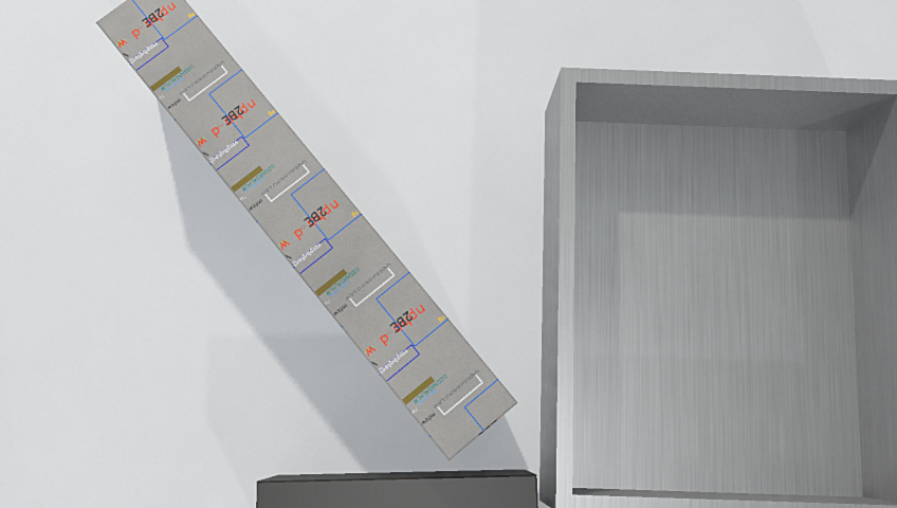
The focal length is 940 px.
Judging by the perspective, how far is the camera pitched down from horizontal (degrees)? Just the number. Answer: 79
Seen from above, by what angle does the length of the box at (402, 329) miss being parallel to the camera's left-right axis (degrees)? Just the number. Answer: 51
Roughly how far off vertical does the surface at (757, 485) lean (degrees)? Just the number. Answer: 90
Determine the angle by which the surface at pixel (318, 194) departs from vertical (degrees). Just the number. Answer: 90
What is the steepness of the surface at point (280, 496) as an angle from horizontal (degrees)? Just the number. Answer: 0
